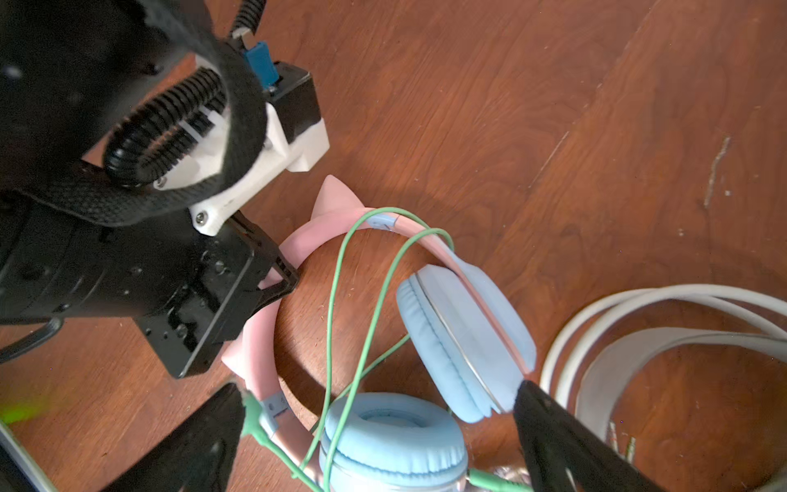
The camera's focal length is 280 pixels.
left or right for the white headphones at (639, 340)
Right

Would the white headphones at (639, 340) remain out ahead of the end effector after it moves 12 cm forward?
No

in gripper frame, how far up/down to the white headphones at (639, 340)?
4.6 cm down

